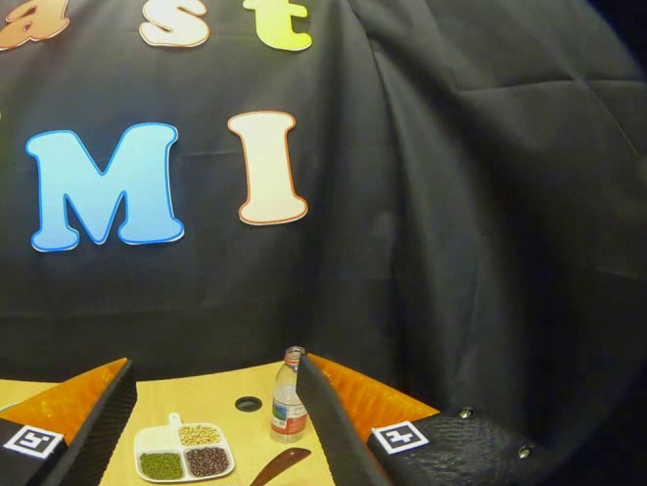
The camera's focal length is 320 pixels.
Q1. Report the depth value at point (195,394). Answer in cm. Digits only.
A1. 53.0

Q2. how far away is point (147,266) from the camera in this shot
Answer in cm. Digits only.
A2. 57.9

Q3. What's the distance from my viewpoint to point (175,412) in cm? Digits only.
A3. 46.3

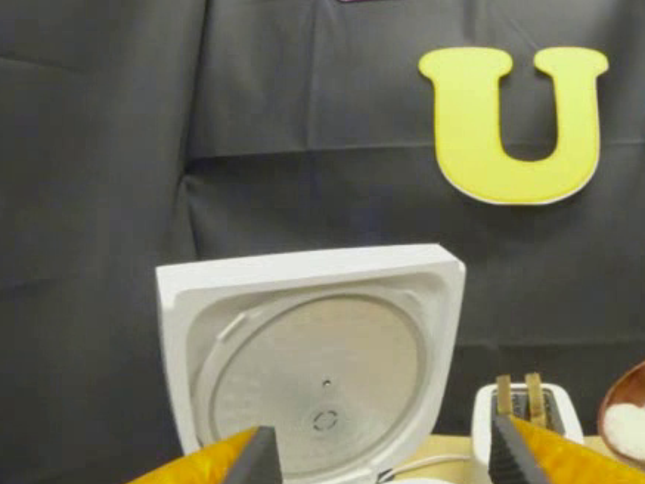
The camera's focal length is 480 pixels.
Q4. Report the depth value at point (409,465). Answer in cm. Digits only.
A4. 69.4

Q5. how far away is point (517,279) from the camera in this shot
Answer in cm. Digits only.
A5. 79.2

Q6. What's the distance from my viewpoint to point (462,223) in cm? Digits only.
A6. 82.0

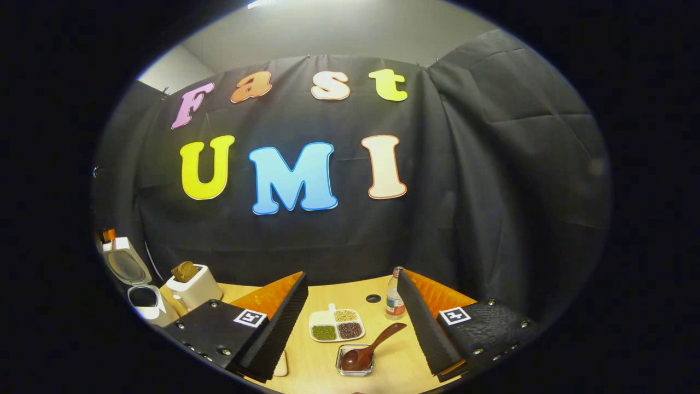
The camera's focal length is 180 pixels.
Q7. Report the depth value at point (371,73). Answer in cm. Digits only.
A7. 72.0

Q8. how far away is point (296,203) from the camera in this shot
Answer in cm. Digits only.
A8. 65.5

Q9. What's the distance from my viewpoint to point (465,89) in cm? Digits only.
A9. 57.2

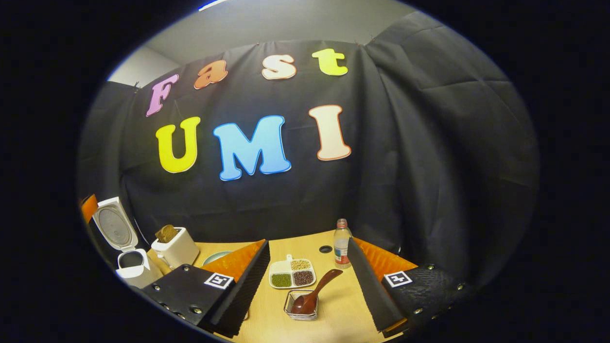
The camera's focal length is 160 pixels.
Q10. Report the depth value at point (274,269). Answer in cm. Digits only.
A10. 43.9

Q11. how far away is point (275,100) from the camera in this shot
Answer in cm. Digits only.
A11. 68.1

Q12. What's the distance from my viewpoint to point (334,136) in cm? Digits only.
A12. 71.5

